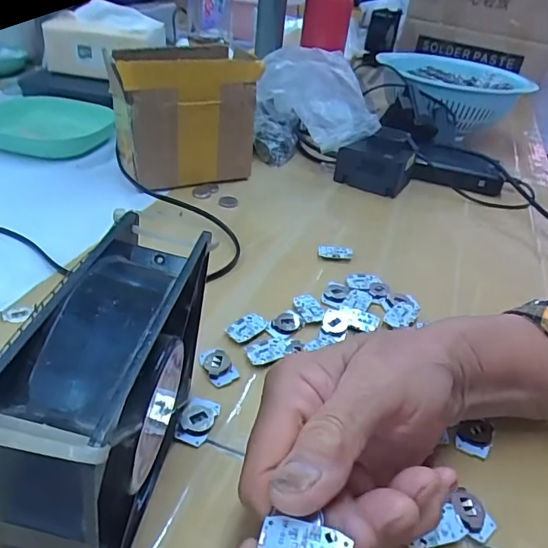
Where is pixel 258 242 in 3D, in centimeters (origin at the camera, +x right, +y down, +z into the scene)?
(-1.4, -2.8, 42.4)

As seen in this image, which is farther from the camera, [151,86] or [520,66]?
[520,66]

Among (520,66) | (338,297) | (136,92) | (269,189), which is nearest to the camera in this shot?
(338,297)

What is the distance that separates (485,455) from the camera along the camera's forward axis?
0.27 metres

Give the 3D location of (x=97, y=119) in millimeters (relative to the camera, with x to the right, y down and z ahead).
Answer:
(-210, -184, 573)

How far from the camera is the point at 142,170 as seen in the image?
47.3 cm

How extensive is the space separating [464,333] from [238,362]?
0.449ft

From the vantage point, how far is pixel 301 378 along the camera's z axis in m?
0.20

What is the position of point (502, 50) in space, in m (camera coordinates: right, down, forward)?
(0.500, -0.488, 1.051)

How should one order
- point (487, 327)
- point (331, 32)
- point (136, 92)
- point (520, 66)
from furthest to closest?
1. point (520, 66)
2. point (331, 32)
3. point (136, 92)
4. point (487, 327)

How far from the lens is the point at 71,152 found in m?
0.52

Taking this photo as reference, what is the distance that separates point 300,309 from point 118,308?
0.664 feet

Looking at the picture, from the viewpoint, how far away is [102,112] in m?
0.57

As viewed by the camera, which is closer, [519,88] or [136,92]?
[136,92]

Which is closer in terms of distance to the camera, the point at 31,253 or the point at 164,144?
the point at 31,253

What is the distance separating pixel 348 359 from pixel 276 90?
42.6 centimetres

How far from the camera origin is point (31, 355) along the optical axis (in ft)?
0.49

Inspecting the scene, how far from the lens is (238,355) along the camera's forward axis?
0.31m

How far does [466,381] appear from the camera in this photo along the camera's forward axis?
239 millimetres

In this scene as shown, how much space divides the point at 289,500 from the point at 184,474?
104mm

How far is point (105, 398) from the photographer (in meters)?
0.15

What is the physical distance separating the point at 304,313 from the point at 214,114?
0.23 m

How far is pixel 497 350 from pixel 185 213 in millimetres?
294
